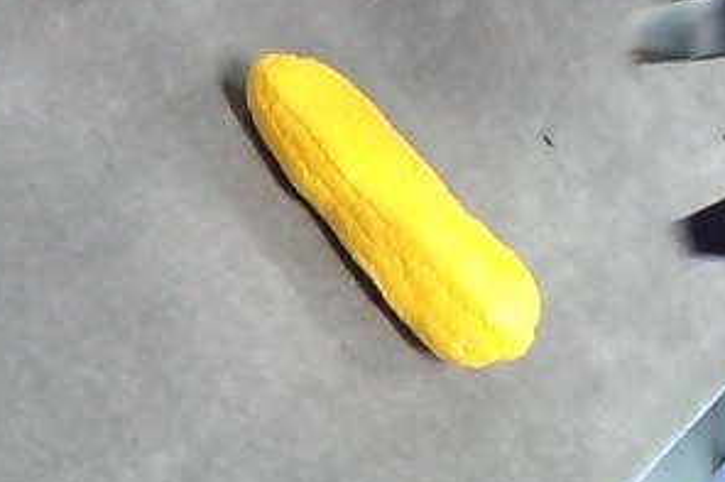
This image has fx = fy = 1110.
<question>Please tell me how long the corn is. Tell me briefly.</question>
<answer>Roughly 13.8 centimeters.</answer>
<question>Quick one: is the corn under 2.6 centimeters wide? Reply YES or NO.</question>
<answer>NO.</answer>
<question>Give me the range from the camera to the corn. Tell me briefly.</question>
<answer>Depth: 37.5 centimeters.</answer>
